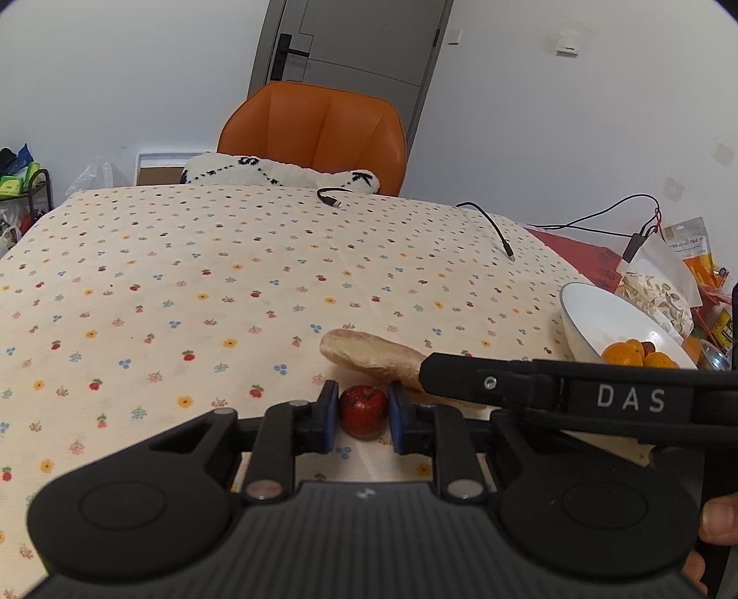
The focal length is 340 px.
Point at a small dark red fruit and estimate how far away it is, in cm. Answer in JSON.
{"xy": [363, 410], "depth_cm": 13.9}
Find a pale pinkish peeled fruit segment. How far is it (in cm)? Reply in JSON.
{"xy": [374, 355], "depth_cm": 15.7}
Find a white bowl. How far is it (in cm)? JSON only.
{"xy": [600, 318], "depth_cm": 30.2}
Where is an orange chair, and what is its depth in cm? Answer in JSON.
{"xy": [318, 133], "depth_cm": 81.7}
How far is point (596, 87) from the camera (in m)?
0.734
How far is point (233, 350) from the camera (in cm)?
18.3
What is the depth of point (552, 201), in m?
0.992
